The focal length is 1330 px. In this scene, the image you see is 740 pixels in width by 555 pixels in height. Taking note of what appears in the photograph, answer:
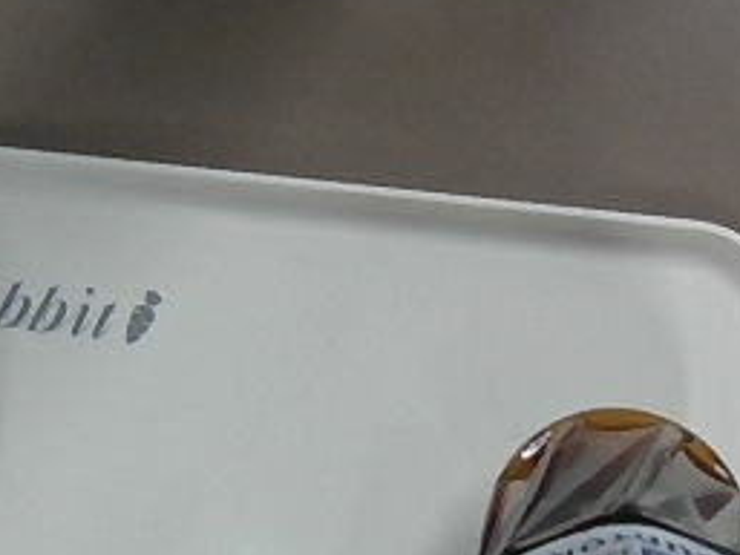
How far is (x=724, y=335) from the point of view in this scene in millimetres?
378

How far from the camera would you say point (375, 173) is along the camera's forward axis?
0.406 metres

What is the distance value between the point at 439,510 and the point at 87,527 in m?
0.106

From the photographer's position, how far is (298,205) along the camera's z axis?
1.336 ft

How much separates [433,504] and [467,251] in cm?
7.6

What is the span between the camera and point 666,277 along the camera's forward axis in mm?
383

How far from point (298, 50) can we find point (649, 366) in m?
0.144

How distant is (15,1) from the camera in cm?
43.4

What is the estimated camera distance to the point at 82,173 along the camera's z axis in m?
0.421

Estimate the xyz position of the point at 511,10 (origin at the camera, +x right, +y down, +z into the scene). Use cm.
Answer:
(4.3, -8.1, 40.3)

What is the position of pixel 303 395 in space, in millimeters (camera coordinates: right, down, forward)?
(-19, 35, 401)

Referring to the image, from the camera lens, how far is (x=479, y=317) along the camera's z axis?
15.47 inches

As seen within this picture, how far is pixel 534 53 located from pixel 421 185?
0.052 meters

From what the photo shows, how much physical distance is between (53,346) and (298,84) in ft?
0.357

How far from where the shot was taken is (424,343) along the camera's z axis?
1.297 ft

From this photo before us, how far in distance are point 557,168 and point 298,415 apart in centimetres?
10.7

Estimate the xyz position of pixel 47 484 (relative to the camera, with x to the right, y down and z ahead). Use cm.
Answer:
(-9.6, 6.3, 41.3)

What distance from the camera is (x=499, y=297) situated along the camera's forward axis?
393 millimetres
